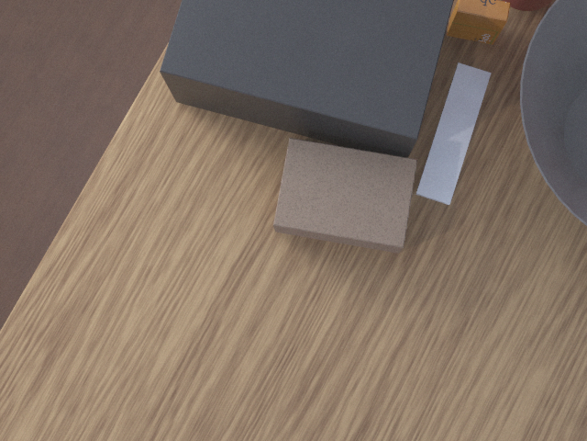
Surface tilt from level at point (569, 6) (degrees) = 59°
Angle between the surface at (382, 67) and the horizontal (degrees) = 0°
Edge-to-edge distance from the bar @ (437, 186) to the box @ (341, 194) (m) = 0.007 meters
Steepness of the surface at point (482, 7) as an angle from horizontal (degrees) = 0°
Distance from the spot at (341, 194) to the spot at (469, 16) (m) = 0.175 meters
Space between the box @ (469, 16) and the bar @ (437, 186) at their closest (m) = 0.023 meters
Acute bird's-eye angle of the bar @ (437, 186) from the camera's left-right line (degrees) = 71°
